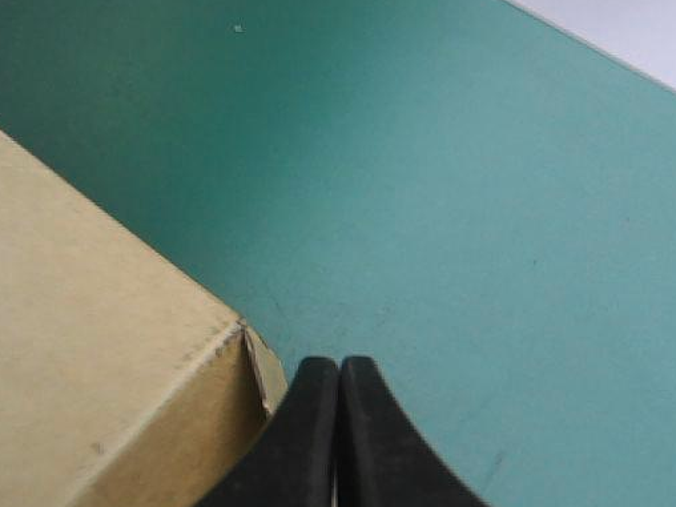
- Compared to the surface at (326, 435), how much farther from the lens is the surface at (240, 21) in centimetres? Number only.
= 45.2
- depth from camera for the surface at (153, 201)
Report lengths in centimetres. Number only.
= 47.5
- The surface at (503, 326) further away than the surface at (367, 29)?
= no
